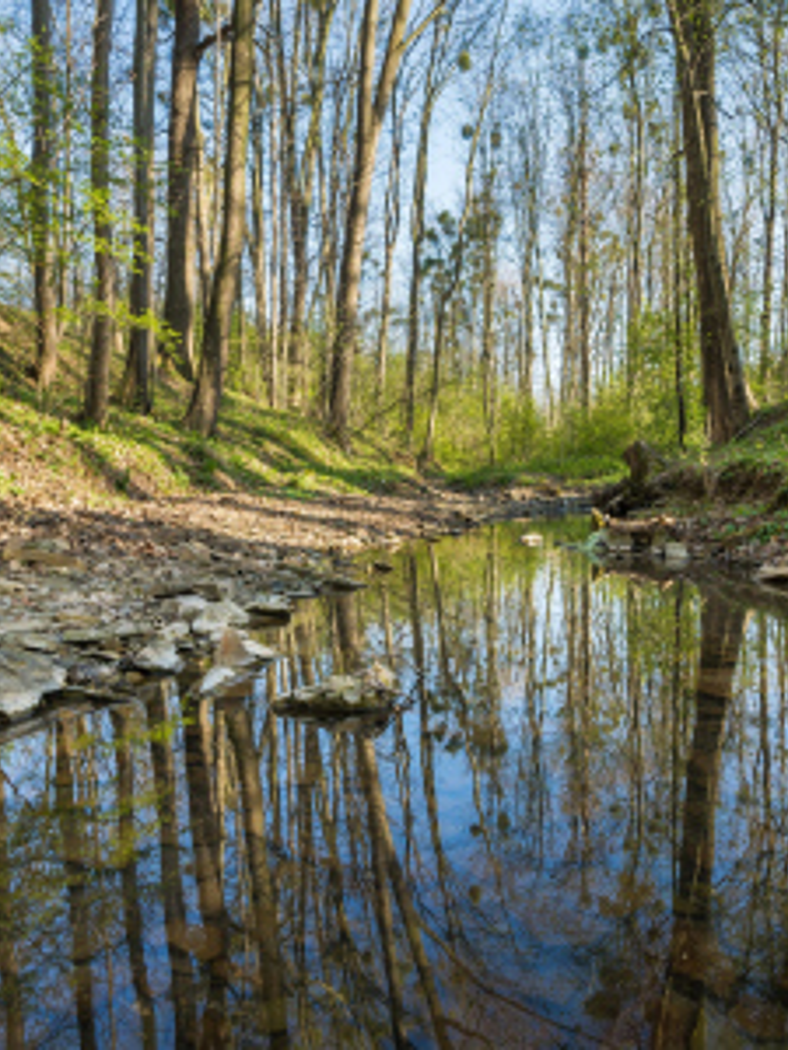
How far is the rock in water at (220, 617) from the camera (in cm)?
492.2
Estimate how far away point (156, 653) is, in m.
3.924
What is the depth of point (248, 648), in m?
4.000
